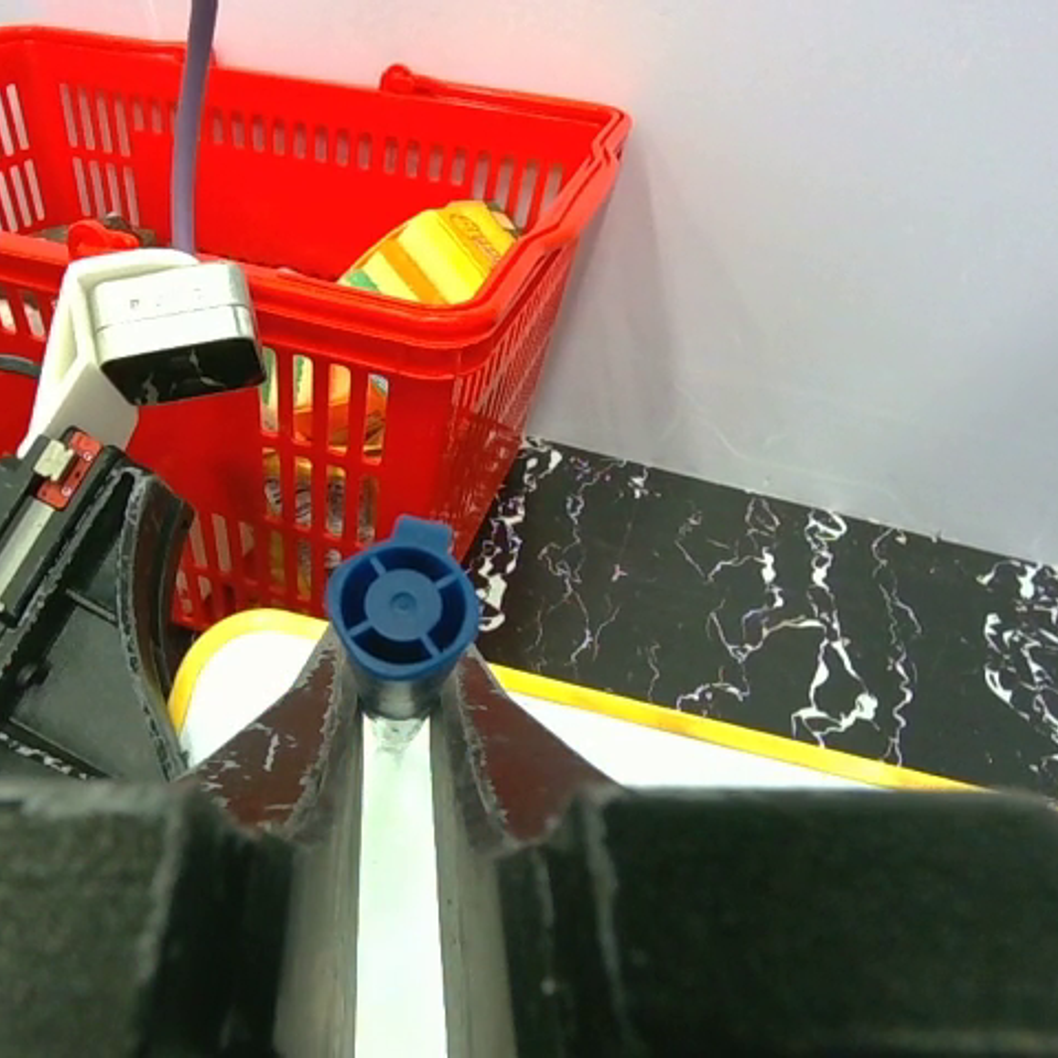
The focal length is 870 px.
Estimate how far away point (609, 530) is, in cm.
59.1
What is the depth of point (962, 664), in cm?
51.0
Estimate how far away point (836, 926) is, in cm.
3.1
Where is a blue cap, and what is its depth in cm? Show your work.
Location: (406, 616)
Edge pixels: (378, 545), (430, 678)
Apparent size = sqrt((430 - 378)^2 + (678 - 545)^2) = 143 px
Actual size: about 1.6 cm
Depth = focal length * actual size / apparent size = 870 * 1.6 / 143 = 9.7 cm
